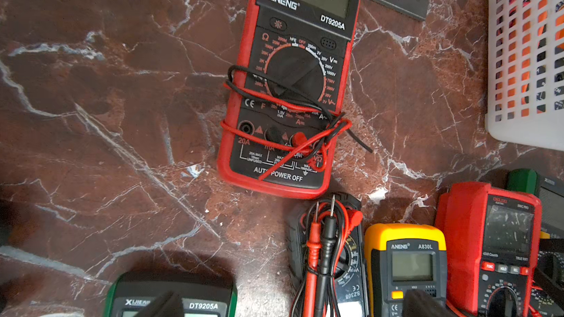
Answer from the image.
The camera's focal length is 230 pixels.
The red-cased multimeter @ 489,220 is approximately 86 mm in width.
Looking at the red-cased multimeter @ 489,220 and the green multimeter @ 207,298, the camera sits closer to the green multimeter.
